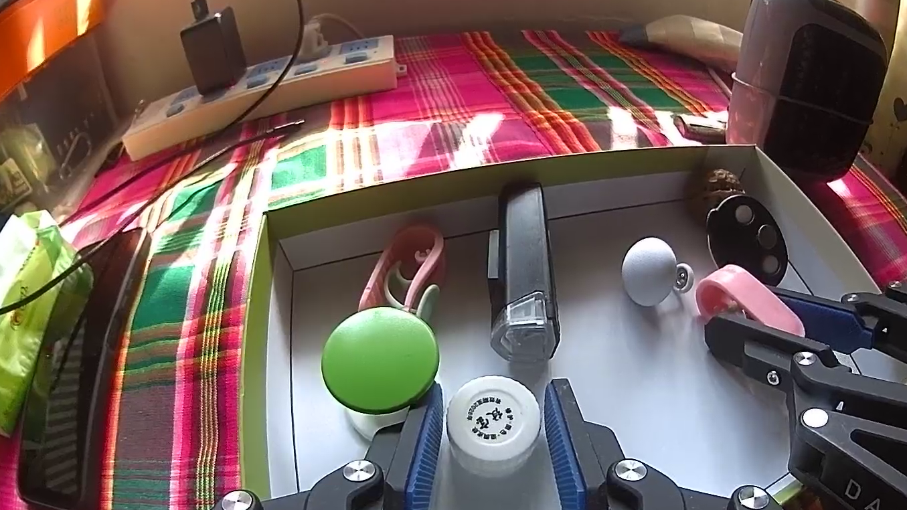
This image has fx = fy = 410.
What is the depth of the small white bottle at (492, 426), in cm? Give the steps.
Actual span ≈ 2.6 cm
Endpoints: (446, 417), (538, 435)
Span in the image = √((538 - 446)² + (435 - 417)²) = 94 px
Distance = focal length × actual span / span in the image = 410 × 2.6 / 94 = 11.3 cm
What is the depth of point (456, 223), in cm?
17.0
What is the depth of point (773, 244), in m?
0.153
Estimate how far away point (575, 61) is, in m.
0.336
